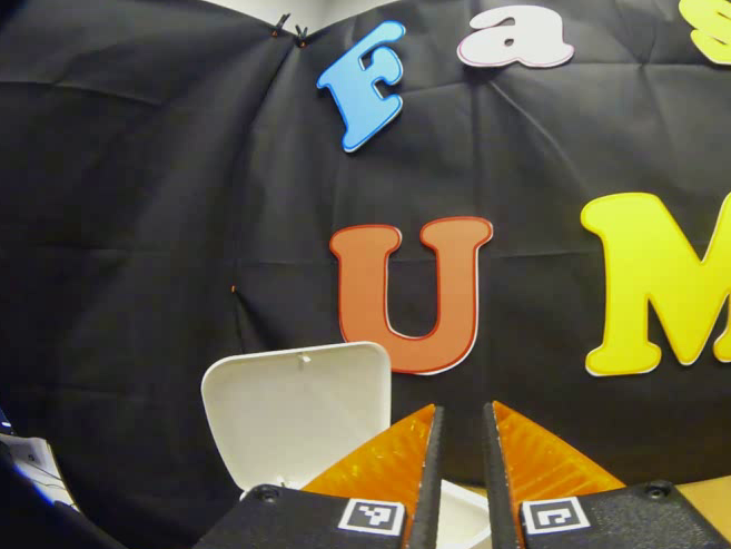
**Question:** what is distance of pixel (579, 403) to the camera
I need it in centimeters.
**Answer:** 41.7

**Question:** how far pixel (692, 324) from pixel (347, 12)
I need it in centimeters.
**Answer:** 125.0

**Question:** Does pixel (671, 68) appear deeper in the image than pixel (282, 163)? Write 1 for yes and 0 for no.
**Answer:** 0

